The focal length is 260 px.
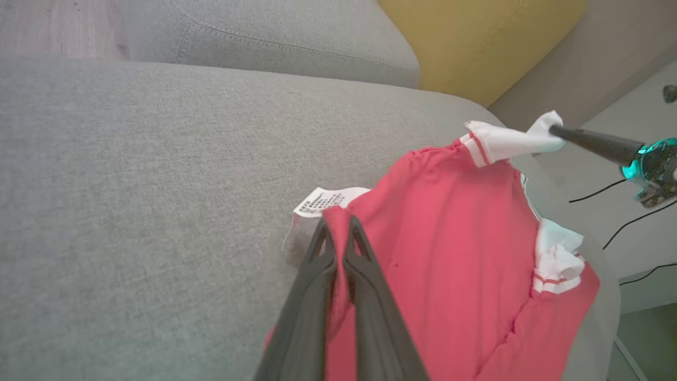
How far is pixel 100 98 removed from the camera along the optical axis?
7.06 inches

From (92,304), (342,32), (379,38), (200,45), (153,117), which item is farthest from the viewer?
(379,38)

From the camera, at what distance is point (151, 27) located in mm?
322

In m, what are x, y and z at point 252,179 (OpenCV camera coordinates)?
(-0.063, -0.017, 0.189)

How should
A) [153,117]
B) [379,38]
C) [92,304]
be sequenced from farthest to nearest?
1. [379,38]
2. [153,117]
3. [92,304]

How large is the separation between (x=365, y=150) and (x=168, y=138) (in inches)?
6.78

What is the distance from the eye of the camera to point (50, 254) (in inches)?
4.59

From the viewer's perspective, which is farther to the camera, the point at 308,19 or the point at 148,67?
the point at 308,19

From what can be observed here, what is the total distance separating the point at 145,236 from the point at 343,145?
0.178 meters

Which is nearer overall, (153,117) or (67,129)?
(67,129)

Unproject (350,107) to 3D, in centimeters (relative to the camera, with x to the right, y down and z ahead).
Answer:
(1.4, -11.4, 31.0)

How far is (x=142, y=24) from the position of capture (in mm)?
321

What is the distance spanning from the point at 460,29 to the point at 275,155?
60.5 cm

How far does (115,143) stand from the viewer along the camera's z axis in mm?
162

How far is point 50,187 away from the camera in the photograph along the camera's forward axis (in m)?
0.132

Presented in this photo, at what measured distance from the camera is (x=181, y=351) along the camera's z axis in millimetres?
119

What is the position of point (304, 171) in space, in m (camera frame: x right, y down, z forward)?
(-0.028, -0.026, 0.215)

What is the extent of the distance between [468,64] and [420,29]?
154 millimetres

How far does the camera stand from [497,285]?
21.5 centimetres

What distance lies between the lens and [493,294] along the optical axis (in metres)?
0.206

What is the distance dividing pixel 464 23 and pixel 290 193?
62.7 cm

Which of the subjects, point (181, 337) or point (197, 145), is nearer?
point (181, 337)

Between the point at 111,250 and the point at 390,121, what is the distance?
299 millimetres
